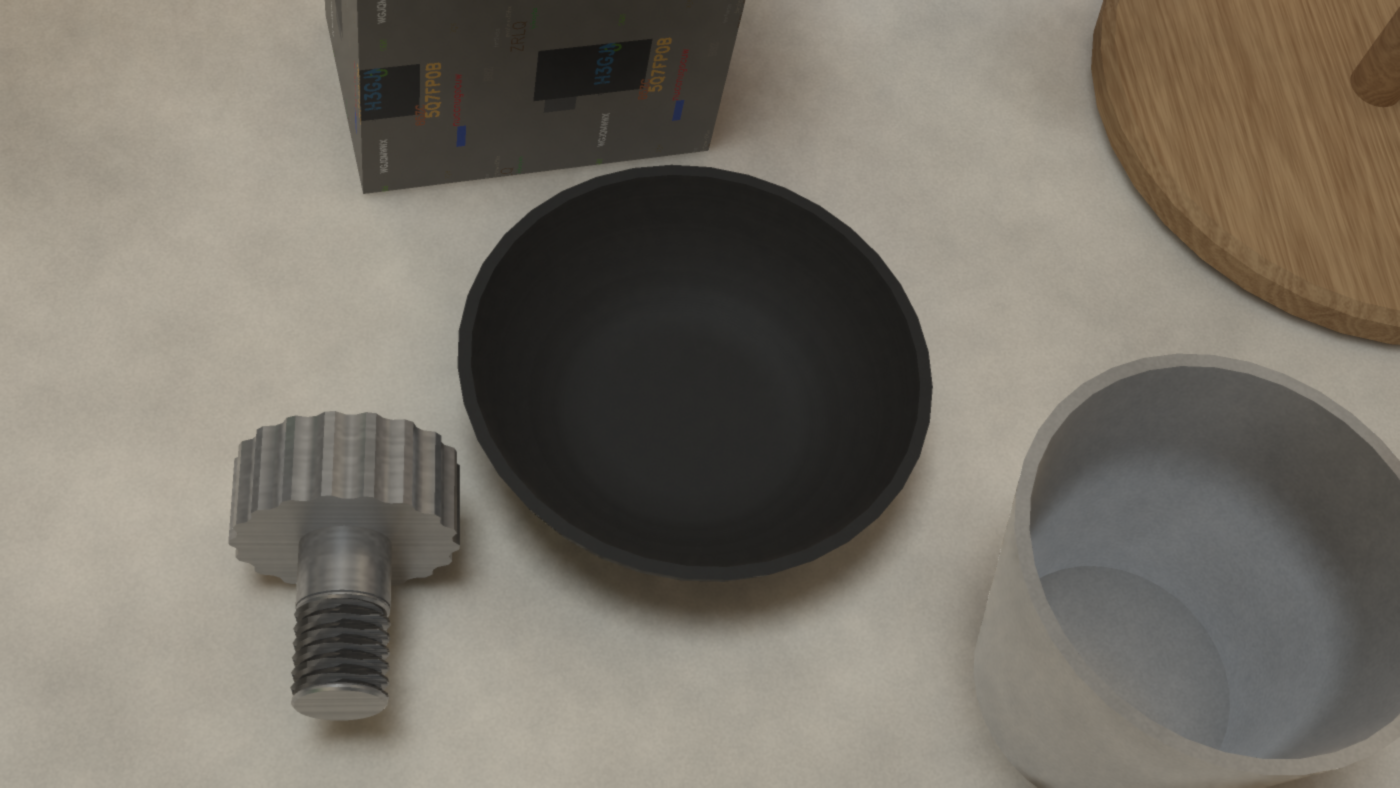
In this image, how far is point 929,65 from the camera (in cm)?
49.6

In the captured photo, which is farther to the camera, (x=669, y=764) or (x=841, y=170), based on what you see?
(x=841, y=170)

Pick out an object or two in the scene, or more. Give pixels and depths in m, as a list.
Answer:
- bolt (344, 540): 0.364 m

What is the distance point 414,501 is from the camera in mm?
362

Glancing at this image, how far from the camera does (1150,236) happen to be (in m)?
0.478

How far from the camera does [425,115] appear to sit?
0.425 meters

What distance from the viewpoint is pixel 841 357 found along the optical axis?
0.430 meters

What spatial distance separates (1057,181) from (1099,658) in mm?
140

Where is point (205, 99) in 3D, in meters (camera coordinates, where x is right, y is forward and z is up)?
(-0.127, 0.455, 0.076)

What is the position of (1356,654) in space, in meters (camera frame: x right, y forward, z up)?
(0.137, 0.368, -0.054)

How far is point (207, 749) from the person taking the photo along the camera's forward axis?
37.3cm

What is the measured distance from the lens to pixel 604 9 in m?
0.409

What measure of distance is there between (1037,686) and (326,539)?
147mm

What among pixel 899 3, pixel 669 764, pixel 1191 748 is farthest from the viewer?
pixel 899 3

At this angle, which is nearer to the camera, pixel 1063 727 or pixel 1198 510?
pixel 1063 727

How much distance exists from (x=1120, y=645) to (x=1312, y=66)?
190mm

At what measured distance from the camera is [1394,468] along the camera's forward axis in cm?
36.1

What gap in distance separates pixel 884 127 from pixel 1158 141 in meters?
0.074
